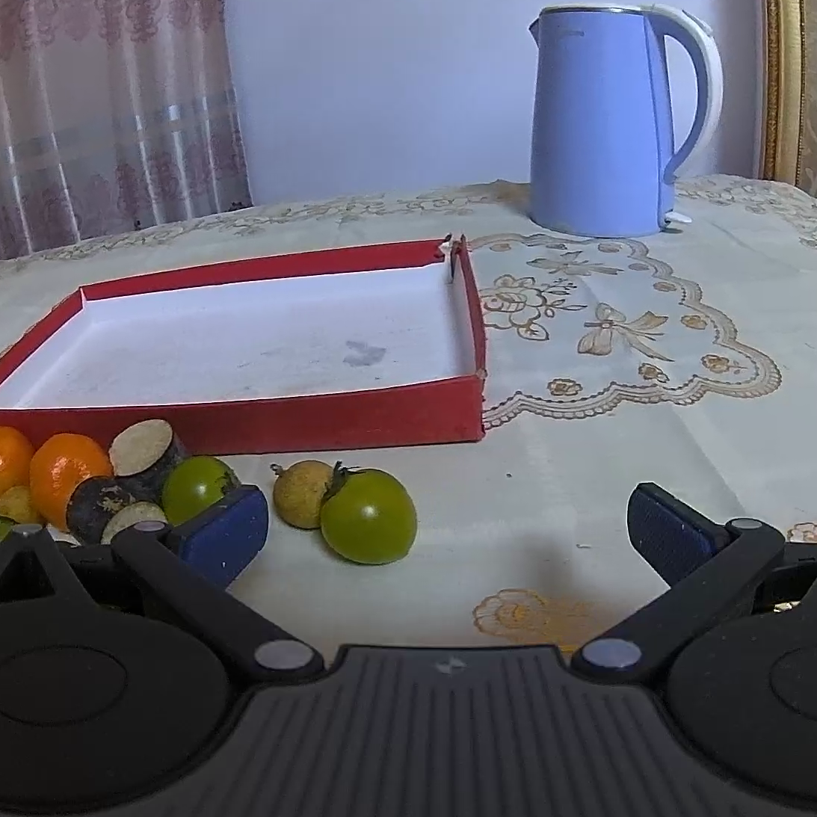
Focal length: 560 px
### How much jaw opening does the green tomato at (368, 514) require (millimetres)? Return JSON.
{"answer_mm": 34}

